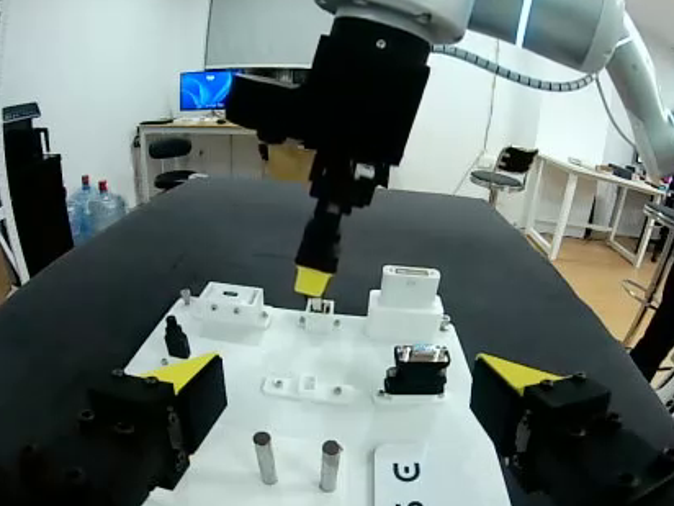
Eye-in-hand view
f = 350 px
camera proximity the white connector block at (408, 292) vs the point at (238, 18): the white connector block at (408, 292)
nearer the camera, the small socket at (318, 308) or the point at (542, 289): the small socket at (318, 308)
measured depth of the point at (483, 79): 2430 millimetres
Euclidean the dark port block at (414, 372)–the point at (409, 174): 2809 millimetres
